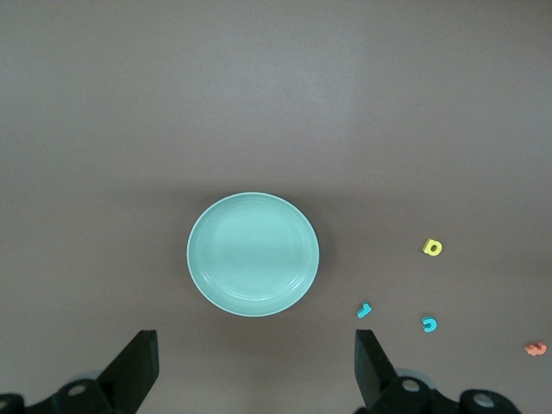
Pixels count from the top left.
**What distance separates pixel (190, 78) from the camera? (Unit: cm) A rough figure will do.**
47 cm from the camera.

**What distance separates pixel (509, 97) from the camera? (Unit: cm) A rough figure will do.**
48 cm from the camera.

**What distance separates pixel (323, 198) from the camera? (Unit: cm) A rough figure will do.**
51 cm from the camera.

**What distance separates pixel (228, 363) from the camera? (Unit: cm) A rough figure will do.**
57 cm from the camera.

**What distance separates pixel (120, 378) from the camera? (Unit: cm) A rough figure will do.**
11 cm from the camera.

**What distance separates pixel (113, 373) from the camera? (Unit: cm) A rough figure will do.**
11 cm from the camera.

